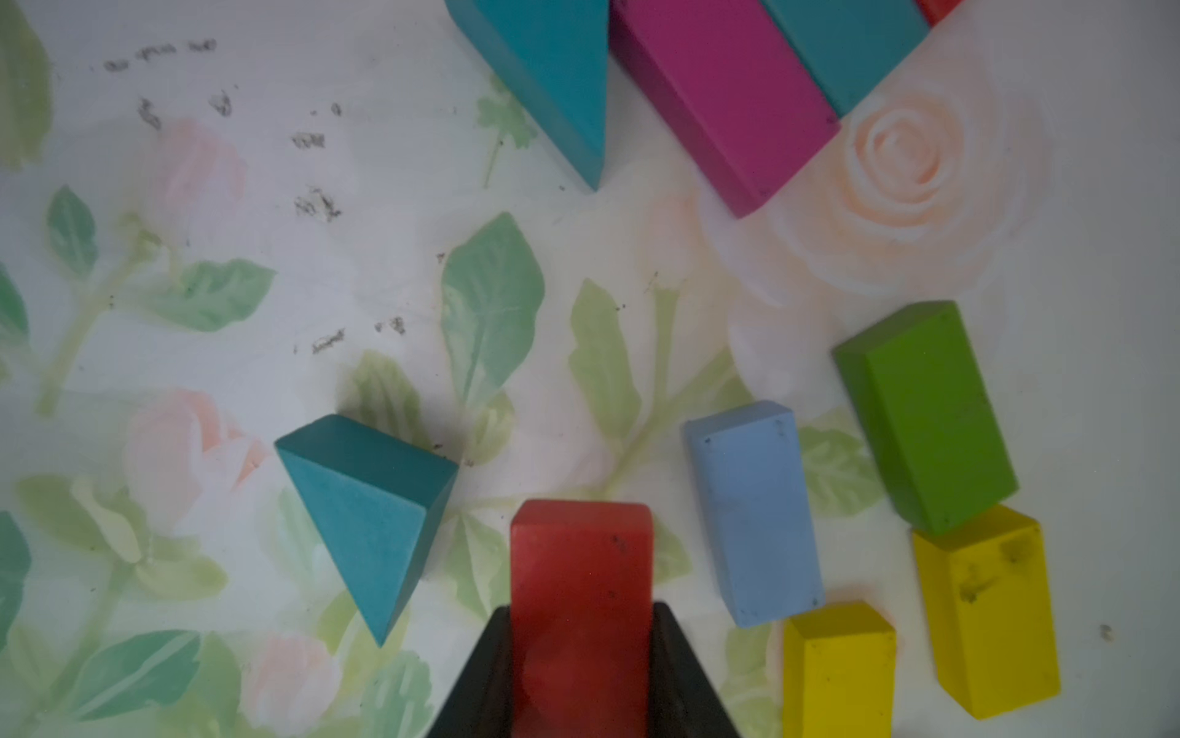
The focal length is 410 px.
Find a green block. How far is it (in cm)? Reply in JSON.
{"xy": [907, 365], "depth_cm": 12.0}
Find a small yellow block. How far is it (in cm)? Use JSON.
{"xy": [981, 567], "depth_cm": 13.1}
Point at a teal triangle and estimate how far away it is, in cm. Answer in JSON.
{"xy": [375, 485], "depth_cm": 10.5}
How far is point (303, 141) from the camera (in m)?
0.117
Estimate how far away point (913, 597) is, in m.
0.148
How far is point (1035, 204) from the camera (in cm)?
12.8
